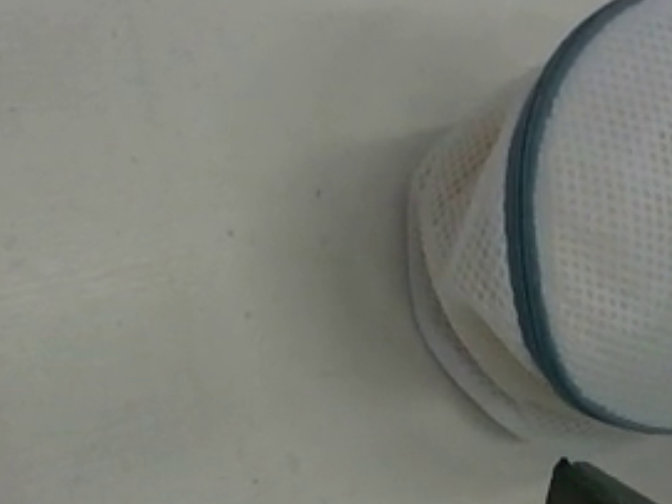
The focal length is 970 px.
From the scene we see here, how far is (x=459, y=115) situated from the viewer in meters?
0.438

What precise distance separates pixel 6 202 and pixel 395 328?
0.160 m

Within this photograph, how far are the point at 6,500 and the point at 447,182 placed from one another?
189 millimetres

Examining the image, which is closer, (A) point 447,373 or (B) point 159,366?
(B) point 159,366

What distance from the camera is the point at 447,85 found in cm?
43.8

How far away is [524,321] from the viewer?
0.321 m

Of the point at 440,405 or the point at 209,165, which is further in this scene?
the point at 440,405

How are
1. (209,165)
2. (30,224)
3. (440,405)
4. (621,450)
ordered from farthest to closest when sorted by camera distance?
(621,450) > (440,405) > (209,165) > (30,224)

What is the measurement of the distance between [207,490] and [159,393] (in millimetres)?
38

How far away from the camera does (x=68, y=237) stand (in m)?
0.324

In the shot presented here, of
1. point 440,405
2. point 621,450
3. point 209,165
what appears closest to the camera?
point 209,165

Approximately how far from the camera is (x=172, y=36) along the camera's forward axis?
0.364 meters

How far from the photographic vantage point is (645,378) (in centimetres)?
33.2

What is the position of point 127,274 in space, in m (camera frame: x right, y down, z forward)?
(-0.072, 0.008, 0.333)

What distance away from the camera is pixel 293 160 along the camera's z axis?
1.255 feet

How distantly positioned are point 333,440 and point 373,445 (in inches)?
0.74

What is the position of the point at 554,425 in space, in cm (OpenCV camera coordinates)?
(9.5, 7.6, 41.7)

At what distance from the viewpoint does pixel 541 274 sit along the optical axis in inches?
12.55

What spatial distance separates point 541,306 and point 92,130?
0.540 feet

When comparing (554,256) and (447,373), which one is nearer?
(554,256)

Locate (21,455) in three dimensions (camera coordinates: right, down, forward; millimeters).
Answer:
(-99, 64, 299)

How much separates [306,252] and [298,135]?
0.047 meters

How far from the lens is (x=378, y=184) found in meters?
0.403
